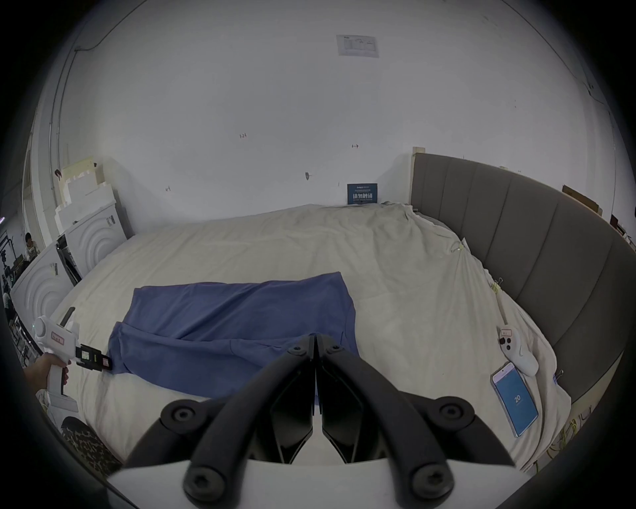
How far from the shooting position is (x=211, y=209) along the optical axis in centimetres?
107.2

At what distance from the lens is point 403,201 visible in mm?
1050

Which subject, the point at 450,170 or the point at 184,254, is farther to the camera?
the point at 184,254

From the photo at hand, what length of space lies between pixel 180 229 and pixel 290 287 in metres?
0.97

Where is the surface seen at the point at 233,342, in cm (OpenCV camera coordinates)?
(-16.4, 16.7, 31.4)

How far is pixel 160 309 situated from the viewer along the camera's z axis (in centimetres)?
38.9

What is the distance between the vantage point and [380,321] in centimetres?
34.4

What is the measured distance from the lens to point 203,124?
79.5 cm

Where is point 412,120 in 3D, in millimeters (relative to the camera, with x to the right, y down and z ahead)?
(529, -753, 796)

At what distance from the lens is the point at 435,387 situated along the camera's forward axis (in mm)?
215

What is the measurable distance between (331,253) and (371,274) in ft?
0.50

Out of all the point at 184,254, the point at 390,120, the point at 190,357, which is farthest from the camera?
the point at 390,120

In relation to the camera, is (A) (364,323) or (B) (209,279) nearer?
(A) (364,323)

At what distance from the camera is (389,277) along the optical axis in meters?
0.44

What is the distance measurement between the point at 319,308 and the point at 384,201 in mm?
894

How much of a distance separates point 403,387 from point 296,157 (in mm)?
1051

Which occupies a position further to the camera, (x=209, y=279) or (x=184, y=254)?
(x=184, y=254)

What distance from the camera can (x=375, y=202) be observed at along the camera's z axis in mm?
1058

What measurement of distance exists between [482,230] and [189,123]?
1498mm

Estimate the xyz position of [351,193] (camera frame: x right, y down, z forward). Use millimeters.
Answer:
(189, -356, 1034)

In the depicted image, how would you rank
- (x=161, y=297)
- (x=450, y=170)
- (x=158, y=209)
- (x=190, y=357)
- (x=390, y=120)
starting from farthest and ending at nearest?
(x=158, y=209) → (x=390, y=120) → (x=450, y=170) → (x=161, y=297) → (x=190, y=357)

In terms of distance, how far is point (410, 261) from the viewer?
482 mm

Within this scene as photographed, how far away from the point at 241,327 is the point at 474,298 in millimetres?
517
